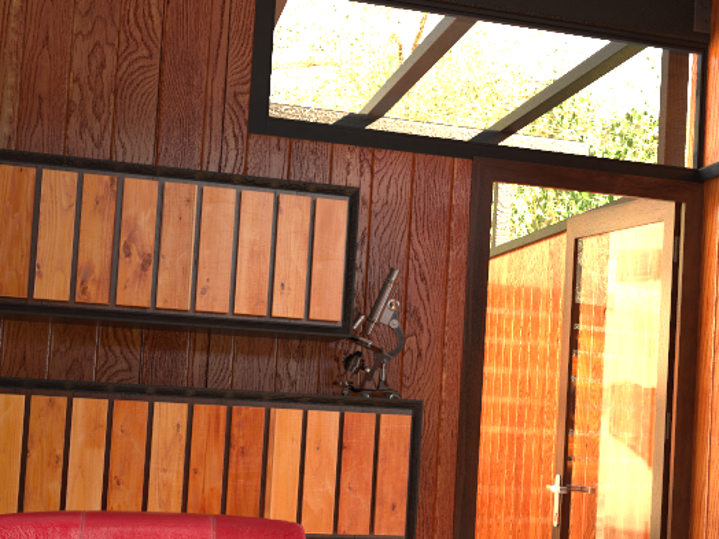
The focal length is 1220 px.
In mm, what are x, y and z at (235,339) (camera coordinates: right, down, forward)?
(-338, 194, 3384)

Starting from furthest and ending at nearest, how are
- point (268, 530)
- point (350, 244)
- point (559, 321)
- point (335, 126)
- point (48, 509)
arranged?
point (559, 321) → point (335, 126) → point (350, 244) → point (48, 509) → point (268, 530)

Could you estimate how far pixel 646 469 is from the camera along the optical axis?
3.76m

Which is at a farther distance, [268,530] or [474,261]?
[474,261]

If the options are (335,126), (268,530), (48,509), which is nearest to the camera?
(268,530)

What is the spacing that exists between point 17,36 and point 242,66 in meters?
0.58

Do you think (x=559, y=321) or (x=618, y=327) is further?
(x=559, y=321)

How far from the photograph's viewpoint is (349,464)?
3087 millimetres

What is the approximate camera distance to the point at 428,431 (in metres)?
3.46

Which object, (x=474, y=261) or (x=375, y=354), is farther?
(x=474, y=261)

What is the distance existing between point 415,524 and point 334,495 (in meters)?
0.23

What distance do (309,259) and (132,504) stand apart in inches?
29.4

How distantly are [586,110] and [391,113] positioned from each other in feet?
1.99

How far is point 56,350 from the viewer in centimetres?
329

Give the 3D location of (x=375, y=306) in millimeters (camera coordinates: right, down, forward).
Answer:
(43, 99, 3258)

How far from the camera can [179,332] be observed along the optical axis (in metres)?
3.35

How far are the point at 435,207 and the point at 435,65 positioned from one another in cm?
42

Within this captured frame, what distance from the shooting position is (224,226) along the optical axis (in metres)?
3.09

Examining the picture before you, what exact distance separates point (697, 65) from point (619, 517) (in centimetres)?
147

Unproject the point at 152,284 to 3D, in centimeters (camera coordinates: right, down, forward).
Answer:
(-50, 4, 307)

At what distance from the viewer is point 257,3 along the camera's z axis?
350 cm

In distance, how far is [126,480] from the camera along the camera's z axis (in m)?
2.98

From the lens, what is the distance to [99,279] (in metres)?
3.01
